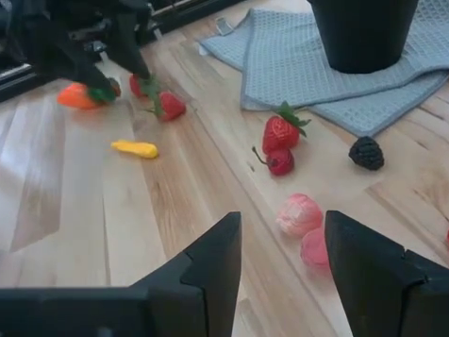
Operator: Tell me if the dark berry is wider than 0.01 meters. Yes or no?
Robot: Yes
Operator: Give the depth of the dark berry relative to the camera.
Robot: I'd estimate 0.234 meters.
